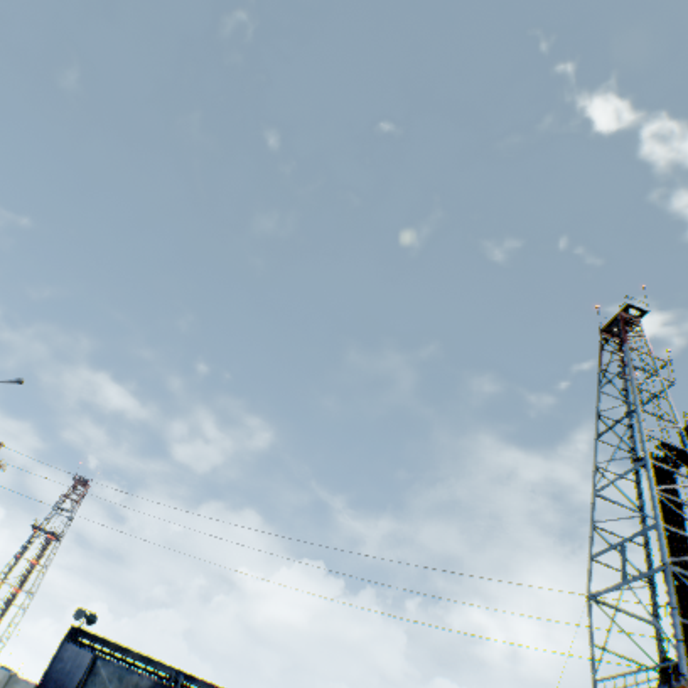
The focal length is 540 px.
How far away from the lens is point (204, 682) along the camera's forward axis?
25836mm

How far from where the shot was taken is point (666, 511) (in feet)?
110

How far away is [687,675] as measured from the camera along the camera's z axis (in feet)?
75.7

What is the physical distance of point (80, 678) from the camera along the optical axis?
945 inches

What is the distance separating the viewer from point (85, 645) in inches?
976

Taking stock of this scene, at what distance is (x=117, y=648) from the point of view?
83.5 ft

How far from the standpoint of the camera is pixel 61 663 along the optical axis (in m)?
24.1

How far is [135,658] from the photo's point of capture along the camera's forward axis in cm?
2547
